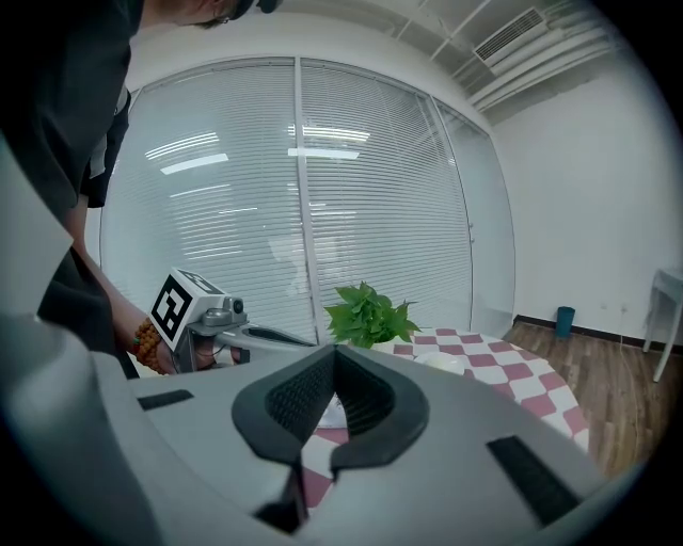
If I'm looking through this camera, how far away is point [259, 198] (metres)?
0.580 m

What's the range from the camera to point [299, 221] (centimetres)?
63.2 cm

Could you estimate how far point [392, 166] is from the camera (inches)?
29.7 in

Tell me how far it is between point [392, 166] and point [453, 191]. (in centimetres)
50.7 cm

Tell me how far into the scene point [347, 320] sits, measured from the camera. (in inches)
16.1 in

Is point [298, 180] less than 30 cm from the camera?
No

